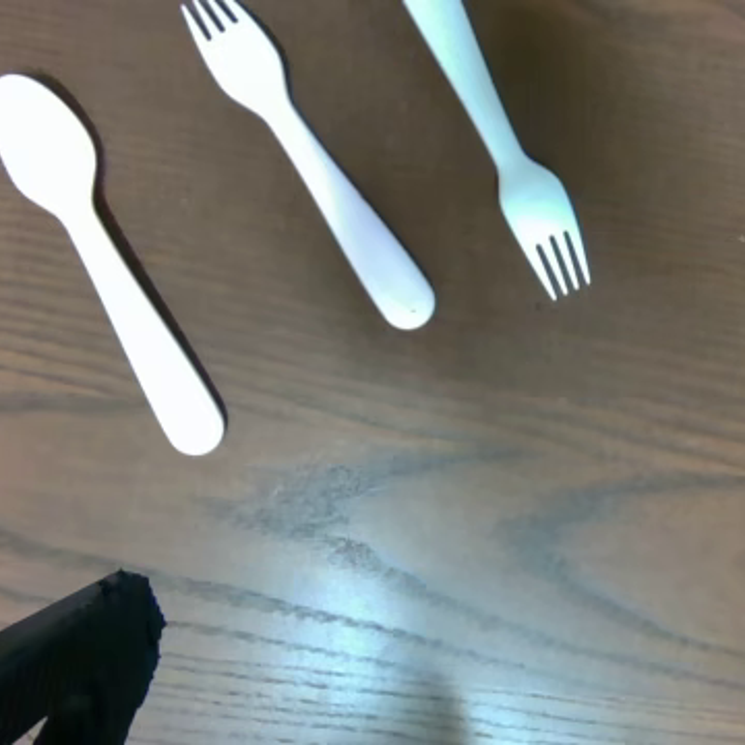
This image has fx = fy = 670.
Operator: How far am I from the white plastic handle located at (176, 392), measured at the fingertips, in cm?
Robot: 20.6 centimetres
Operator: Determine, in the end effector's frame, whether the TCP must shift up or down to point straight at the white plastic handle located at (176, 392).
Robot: down
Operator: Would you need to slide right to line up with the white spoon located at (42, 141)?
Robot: no
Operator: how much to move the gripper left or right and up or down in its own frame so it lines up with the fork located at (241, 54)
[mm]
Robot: left by 89 millimetres / up by 69 millimetres
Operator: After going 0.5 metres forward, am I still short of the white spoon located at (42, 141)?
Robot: no
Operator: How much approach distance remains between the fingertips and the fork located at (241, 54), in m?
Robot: 0.222 metres
